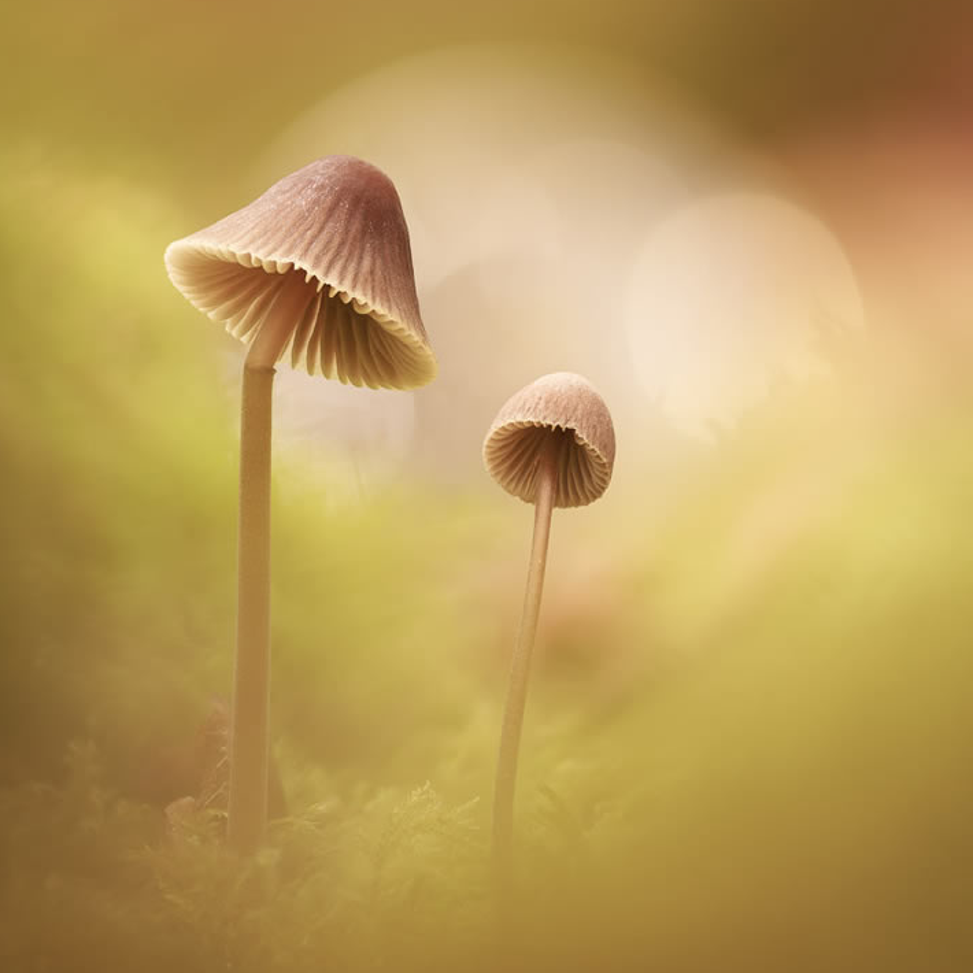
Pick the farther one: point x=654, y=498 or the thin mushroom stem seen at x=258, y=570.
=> point x=654, y=498
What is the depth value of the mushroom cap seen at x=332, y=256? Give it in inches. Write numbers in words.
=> three inches
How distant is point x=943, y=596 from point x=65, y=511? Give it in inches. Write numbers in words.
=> two inches
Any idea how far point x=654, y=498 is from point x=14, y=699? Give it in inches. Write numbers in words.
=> two inches
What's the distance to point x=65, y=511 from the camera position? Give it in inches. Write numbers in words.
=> three inches
